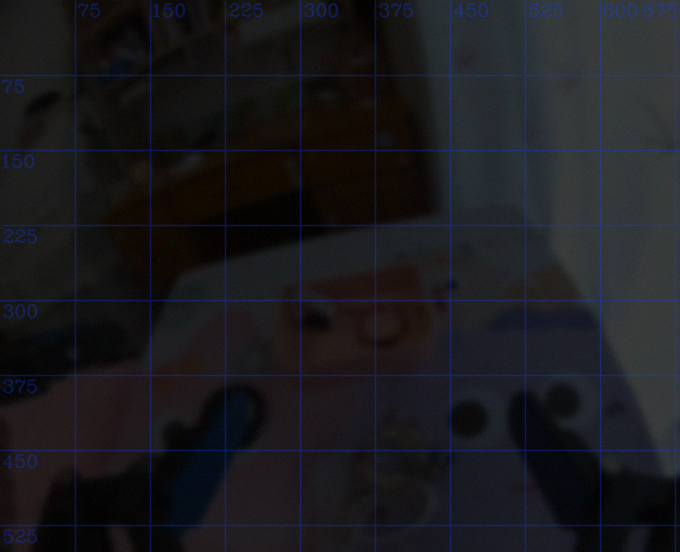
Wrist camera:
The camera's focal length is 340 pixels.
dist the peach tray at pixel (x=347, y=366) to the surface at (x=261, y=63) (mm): 1416
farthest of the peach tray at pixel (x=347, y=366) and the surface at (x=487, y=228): surface at (x=487, y=228)
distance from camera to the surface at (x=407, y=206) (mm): 1071
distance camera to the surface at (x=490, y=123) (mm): 533
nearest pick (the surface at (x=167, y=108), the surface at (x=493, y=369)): surface at (x=493, y=369)
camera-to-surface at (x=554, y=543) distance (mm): 167
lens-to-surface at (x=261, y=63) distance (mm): 1231
